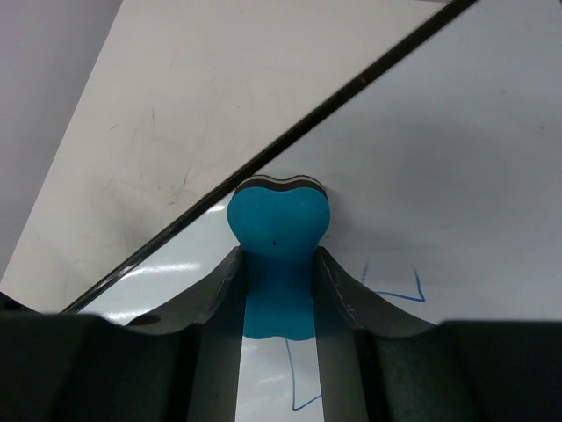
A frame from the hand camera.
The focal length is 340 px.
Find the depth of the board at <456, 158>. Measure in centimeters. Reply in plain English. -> I'd estimate 13.2 cm.
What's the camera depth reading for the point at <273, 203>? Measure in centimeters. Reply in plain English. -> Looks like 13.5 cm.
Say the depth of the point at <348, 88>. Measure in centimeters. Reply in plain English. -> It's 12.6 cm away.
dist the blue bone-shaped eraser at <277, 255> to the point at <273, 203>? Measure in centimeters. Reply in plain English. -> 2.3 cm or so.
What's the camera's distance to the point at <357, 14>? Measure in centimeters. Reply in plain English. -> Around 31.0 cm.
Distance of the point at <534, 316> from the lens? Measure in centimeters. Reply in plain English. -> It's about 16.2 cm away.
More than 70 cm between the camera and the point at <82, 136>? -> no
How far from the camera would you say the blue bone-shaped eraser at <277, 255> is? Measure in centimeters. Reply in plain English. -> Approximately 14.2 cm.
